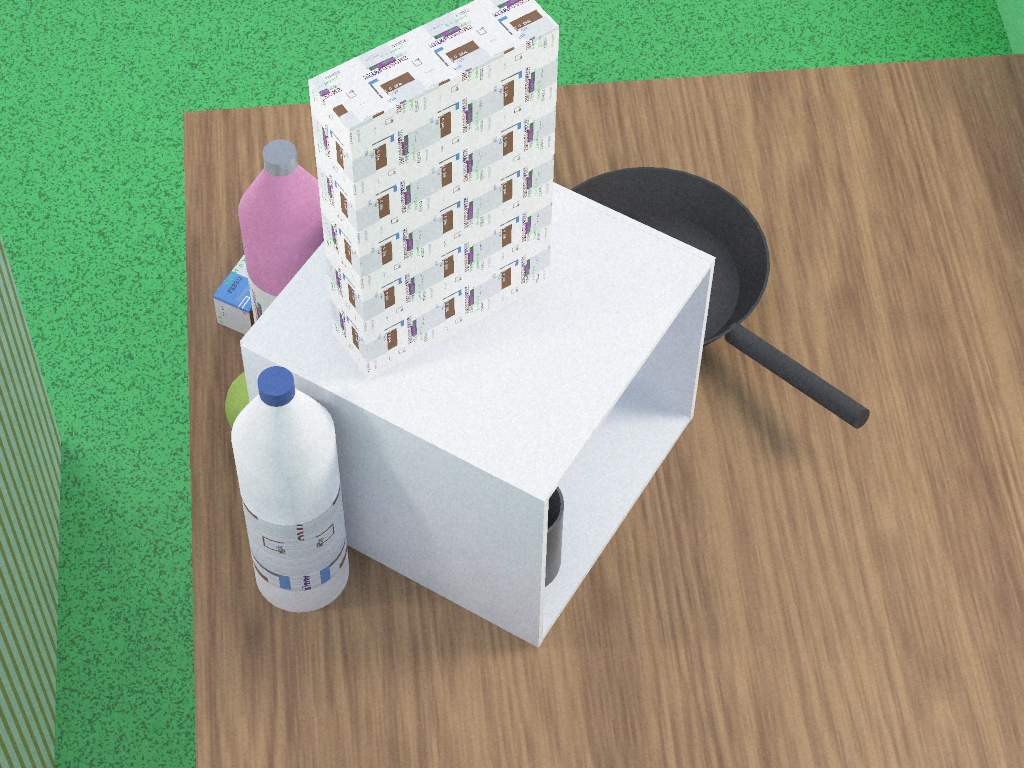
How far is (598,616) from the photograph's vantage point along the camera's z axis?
199.2 cm

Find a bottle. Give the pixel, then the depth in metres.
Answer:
(291, 494), 1.824 metres

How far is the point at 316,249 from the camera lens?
6.443 feet

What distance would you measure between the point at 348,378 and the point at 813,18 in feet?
5.568

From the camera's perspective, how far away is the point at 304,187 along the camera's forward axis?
1.930 metres

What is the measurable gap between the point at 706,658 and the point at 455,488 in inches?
12.21

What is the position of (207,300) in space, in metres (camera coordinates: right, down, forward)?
(-0.312, -0.086, 2.199)

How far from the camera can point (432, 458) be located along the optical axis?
1815 millimetres

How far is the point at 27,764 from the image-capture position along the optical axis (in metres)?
2.400

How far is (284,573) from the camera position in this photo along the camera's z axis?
1.934 m

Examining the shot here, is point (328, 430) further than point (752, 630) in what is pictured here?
No

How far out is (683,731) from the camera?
1.926 meters

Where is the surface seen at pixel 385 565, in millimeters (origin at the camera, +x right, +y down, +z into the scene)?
(-119, 171, 2021)

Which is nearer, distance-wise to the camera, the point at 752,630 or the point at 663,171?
the point at 752,630

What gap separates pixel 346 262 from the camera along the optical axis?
5.679 feet

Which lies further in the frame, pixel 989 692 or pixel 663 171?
pixel 663 171

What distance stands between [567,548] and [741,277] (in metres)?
0.373

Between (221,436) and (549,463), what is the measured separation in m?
0.447
